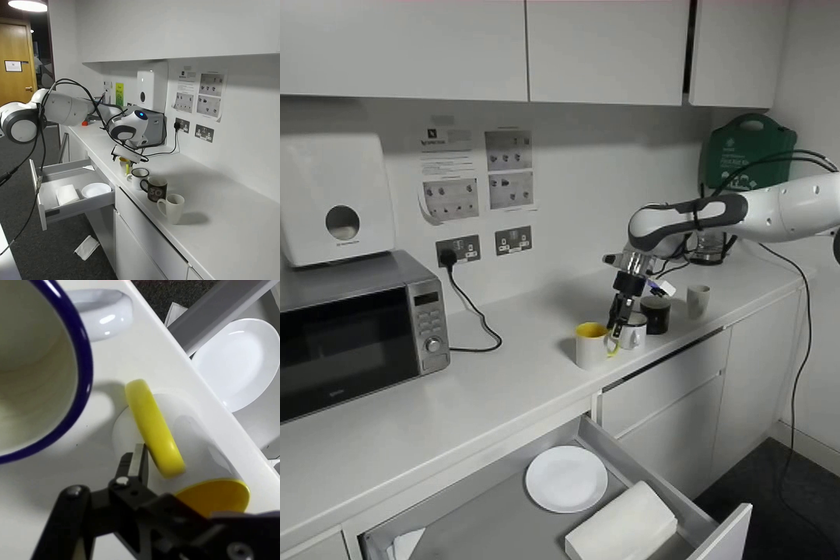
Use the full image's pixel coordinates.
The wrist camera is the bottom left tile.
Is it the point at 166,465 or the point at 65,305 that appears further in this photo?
the point at 166,465

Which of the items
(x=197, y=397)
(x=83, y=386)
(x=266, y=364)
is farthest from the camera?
(x=266, y=364)

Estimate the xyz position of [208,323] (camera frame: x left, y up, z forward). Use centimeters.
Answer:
(-9.4, 13.1, 35.4)

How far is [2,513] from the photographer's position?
265 mm

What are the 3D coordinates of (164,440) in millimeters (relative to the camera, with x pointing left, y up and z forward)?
(-14, -12, 154)

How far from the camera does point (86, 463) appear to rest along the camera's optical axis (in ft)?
0.828

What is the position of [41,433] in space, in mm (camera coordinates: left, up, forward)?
(44, -6, 125)

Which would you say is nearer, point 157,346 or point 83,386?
point 83,386

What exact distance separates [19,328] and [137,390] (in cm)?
8.2

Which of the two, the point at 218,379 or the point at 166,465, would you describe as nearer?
the point at 166,465

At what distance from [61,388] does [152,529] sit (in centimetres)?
8.3

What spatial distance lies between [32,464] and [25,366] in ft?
0.299

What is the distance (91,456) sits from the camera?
9.78 inches

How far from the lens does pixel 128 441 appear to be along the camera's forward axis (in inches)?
8.01

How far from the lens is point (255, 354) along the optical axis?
465 millimetres

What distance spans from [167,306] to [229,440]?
3.081 ft

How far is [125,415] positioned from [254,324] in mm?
318

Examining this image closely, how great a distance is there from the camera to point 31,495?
26.0 cm

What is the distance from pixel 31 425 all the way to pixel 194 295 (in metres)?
1.121

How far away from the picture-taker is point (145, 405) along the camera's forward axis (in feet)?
0.545

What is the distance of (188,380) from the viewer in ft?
0.733

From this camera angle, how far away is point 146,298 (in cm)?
104.6

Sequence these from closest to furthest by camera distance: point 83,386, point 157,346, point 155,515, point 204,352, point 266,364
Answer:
point 155,515
point 83,386
point 157,346
point 204,352
point 266,364
